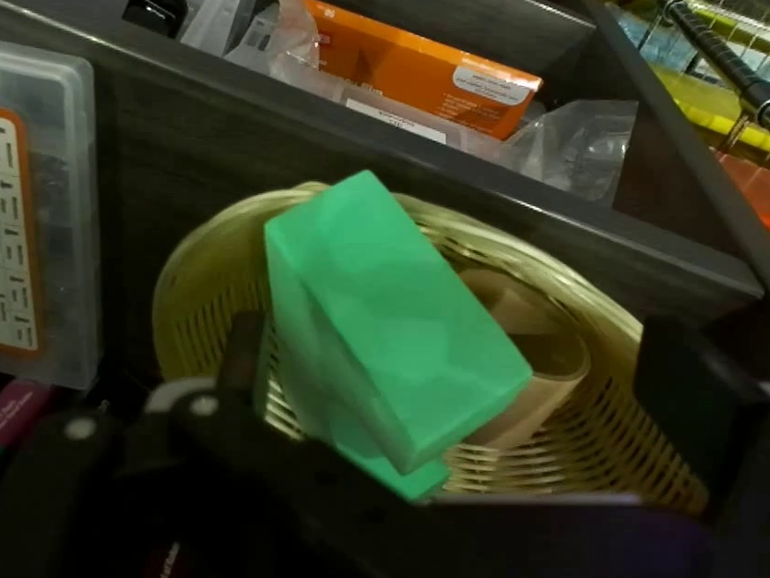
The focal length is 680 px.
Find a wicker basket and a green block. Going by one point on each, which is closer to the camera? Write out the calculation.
Wicker basket: pixel (598, 451), depth ≈ 31.0 cm
Green block: pixel (405, 367), depth ≈ 16.9 cm
Compare the depths: 16.9 < 31.0
Answer: green block
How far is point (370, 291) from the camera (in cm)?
18.0
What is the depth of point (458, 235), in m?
0.222
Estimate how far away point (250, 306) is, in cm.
28.8
